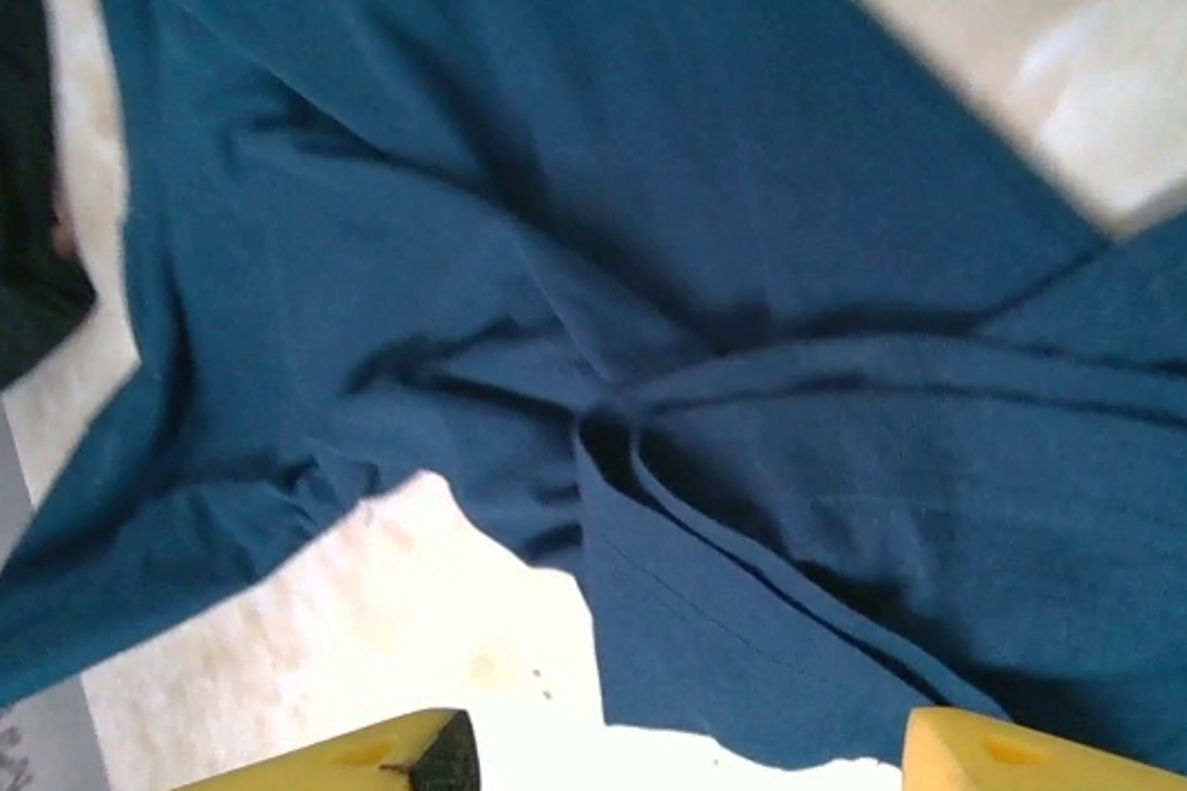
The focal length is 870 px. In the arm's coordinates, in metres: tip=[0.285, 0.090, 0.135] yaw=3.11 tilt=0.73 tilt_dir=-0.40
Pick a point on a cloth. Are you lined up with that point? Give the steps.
Cloth: pixel (591, 224)
Where the gripper would land if lowered vertically: (1053, 498)
Offset right in the picture ≈ -0.132 m
Offset up in the picture ≈ 0.059 m
Picture right, in the arm's axes = (cos(yaw), sin(yaw)) = (cos(3.11), sin(3.11)) = (-1.000, 0.032)
Picture up, in the arm's axes = (-sin(yaw), cos(yaw)) = (-0.032, -1.000)
Move = offset right × picture right + offset up × picture up = -0.132 × (-1.000, 0.032) + 0.059 × (-0.032, -1.000) = (0.130, -0.063) m
Goal = tip + move = (0.285, 0.090) + (0.130, -0.063) = (0.415, 0.027) m
Distance to move = √(0.130² + (-0.063)²) = 0.144 m
Lined up (within 0.02 m)? 0.144 ≥ 0.02, so no
